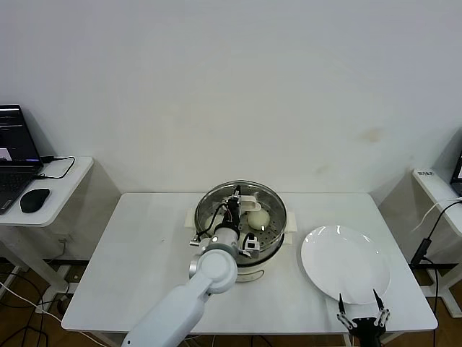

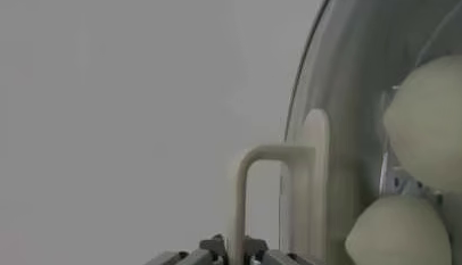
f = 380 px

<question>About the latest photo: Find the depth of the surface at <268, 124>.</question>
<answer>Around 500 millimeters.</answer>
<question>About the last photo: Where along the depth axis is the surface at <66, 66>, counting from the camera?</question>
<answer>Maybe 491 millimeters.</answer>
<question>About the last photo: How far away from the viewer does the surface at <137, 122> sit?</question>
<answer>Around 489 millimeters.</answer>
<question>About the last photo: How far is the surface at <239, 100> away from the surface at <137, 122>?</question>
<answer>approx 138 millimeters</answer>
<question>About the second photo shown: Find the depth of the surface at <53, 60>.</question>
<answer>It's about 490 millimeters away.</answer>
